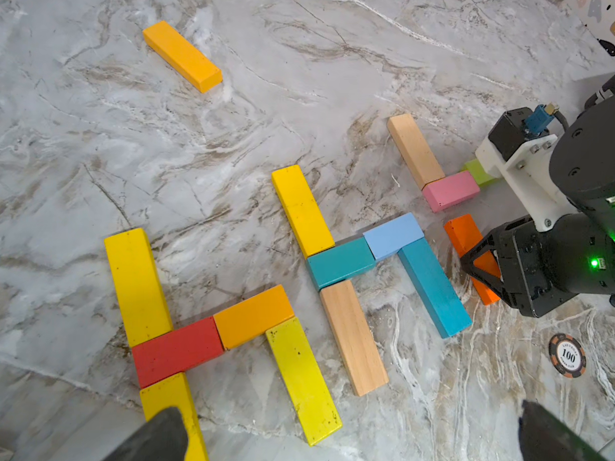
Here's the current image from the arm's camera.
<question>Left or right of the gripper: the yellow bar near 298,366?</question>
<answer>left</answer>
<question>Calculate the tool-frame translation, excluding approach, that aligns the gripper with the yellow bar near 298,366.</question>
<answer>left by 4.3 centimeters and down by 12.7 centimeters</answer>
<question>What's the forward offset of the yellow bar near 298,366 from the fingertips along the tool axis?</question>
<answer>13.6 centimeters</answer>
